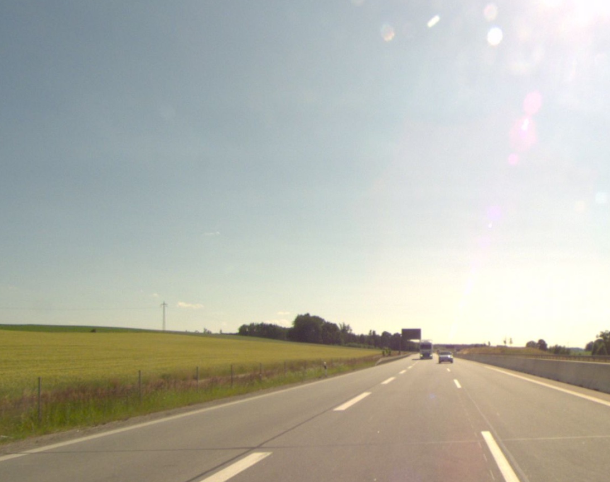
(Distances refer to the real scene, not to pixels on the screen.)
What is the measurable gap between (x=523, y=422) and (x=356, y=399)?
8.42 m

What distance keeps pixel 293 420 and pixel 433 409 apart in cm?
385

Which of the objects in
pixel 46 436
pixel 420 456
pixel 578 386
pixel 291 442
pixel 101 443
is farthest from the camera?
pixel 578 386

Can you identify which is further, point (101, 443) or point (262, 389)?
point (262, 389)

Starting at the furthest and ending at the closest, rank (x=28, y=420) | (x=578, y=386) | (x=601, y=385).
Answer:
(x=578, y=386), (x=601, y=385), (x=28, y=420)

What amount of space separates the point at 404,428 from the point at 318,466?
3592 millimetres

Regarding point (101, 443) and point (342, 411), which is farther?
point (342, 411)

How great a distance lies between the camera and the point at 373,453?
7.88m

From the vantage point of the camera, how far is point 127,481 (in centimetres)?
738

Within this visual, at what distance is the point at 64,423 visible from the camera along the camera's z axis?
14744 millimetres

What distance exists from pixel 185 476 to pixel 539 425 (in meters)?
6.73

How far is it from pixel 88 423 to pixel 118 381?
2715 centimetres

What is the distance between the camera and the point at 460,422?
10465mm

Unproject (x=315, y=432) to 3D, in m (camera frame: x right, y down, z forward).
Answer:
(0.20, 4.02, 10.64)

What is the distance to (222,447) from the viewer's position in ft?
31.8

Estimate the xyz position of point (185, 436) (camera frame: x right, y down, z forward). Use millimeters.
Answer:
(-2477, 4164, 11281)

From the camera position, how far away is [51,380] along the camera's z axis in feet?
117

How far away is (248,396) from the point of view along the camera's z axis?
21.4 meters

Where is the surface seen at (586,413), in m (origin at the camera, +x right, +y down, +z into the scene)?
(6.72, 3.99, 10.60)

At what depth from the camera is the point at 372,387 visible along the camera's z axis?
23.1 meters

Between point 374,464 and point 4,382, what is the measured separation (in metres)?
31.7

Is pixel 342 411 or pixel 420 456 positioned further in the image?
pixel 342 411

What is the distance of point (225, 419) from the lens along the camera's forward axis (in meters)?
13.9
